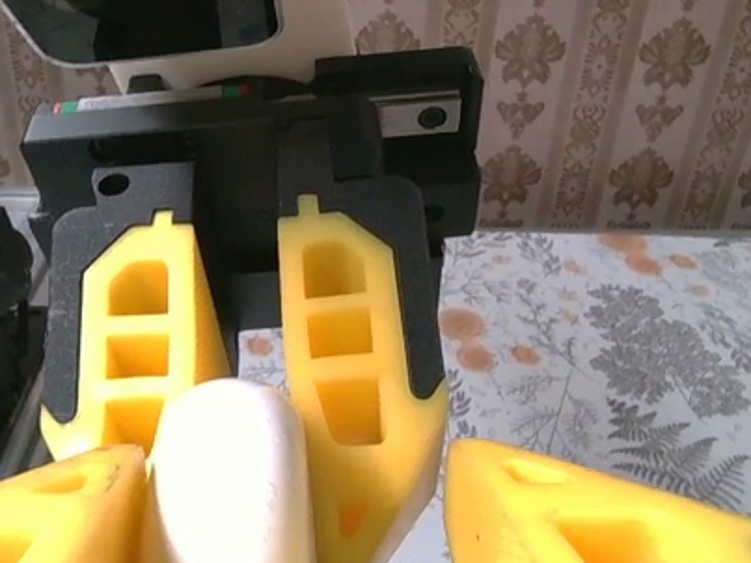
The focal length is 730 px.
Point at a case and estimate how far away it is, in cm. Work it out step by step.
Position in the image: (232, 500)
Edge pixels: (148, 512), (312, 512)
Size in pixels = 312 - 148 = 164 px
Physical size ≈ 1.9 cm
Depth = focal length × physical size / size in pixels = 730 × 1.9 / 164 = 8.5 cm
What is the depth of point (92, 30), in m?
0.115
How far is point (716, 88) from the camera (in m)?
0.725
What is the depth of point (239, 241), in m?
0.163
